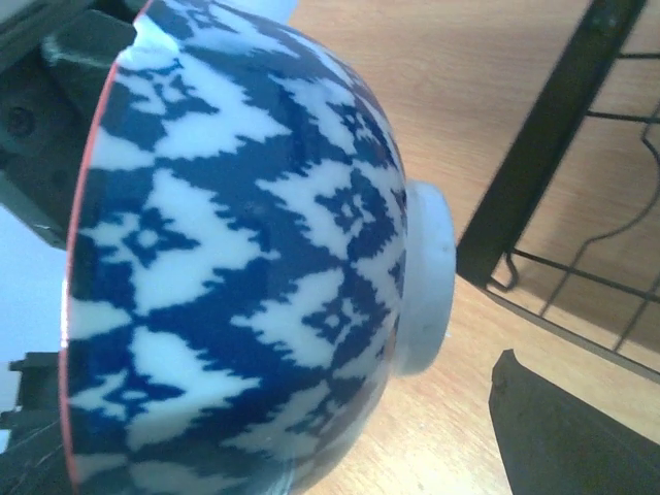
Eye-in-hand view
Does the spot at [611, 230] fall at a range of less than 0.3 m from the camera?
Yep
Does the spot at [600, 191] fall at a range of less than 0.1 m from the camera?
Nope
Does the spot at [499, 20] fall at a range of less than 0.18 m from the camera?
Nope
